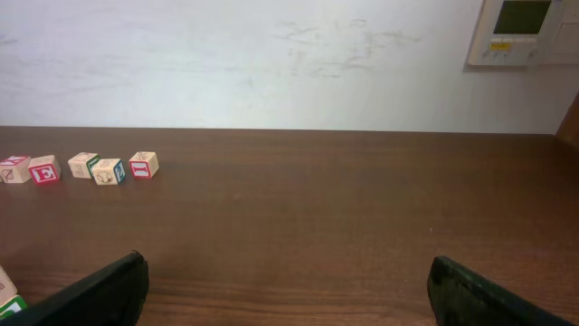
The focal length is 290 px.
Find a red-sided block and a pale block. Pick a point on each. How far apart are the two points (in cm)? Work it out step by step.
Red-sided block: at (144, 165), depth ≈ 44.9 cm
Pale block: at (84, 165), depth ≈ 44.3 cm
Difference across the image ≈ 8.9 cm
Depth difference = 44.9 − 44.3 = 0.6 cm
Distance = √(difference across the image² + depth difference²) = √(8.9² + 0.6²) = 8.9 cm
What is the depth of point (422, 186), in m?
0.448
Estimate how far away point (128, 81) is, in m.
0.587
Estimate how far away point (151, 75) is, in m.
0.580
